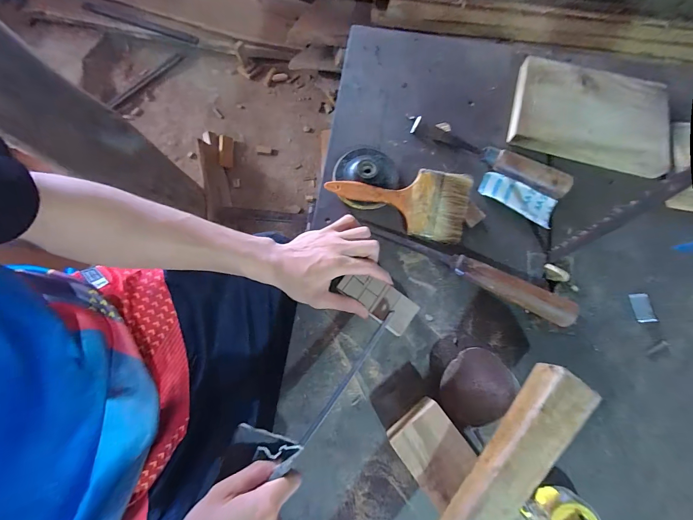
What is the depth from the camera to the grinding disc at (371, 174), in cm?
43.0
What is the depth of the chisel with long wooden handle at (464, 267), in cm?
39.8
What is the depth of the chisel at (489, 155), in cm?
43.6
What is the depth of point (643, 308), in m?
0.40
